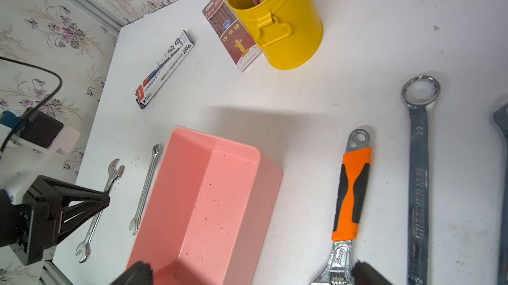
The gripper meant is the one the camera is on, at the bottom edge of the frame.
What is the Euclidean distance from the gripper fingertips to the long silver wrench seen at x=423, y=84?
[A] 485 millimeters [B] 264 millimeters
B

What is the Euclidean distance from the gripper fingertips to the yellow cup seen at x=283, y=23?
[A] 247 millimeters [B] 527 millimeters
A

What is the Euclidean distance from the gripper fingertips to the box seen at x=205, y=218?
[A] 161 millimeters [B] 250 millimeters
B

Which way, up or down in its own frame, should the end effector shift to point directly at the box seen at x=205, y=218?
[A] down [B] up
A

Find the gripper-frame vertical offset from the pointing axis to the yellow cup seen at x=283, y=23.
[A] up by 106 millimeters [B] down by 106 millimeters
A

